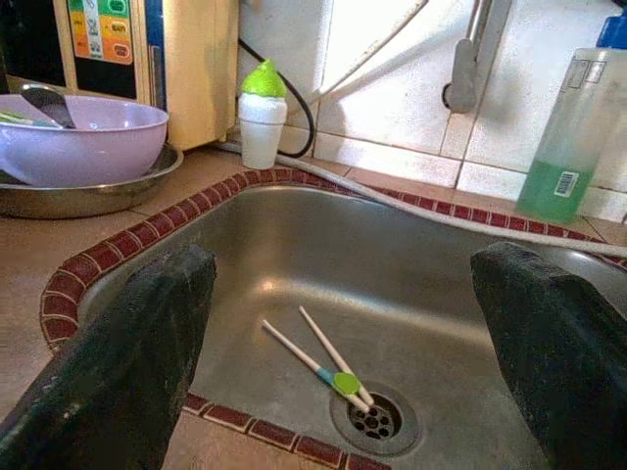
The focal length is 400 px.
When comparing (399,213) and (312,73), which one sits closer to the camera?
(399,213)

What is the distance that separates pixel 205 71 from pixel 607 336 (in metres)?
0.429

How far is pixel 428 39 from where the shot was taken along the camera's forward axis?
0.448m

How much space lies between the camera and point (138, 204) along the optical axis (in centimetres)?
32.1

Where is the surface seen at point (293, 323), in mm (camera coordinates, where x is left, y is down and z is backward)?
(21, 108, -455)

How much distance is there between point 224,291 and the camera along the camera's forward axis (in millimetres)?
427

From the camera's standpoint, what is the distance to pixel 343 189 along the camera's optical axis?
17.95 inches

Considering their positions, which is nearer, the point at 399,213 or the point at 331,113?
the point at 399,213

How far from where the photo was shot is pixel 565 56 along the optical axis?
0.418m

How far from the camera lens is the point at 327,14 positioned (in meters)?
0.470

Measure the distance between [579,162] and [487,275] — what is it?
15.50 inches

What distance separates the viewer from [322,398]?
1.217 feet

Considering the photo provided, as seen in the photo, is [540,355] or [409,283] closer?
[540,355]

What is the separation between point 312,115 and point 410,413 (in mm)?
369

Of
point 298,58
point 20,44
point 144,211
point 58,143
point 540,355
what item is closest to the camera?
point 540,355

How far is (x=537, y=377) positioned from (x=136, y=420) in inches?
2.81

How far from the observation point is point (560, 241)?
39.0 cm

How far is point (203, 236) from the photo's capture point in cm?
36.5

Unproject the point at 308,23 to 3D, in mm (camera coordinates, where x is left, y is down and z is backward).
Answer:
(4, -252, -480)

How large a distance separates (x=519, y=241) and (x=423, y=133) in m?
0.173

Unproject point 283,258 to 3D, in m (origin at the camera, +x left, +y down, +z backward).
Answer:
(0.034, 0.035, -0.478)

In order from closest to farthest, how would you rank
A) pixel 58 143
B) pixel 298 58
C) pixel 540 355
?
pixel 540 355, pixel 58 143, pixel 298 58

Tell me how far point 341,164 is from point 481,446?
34.9 cm
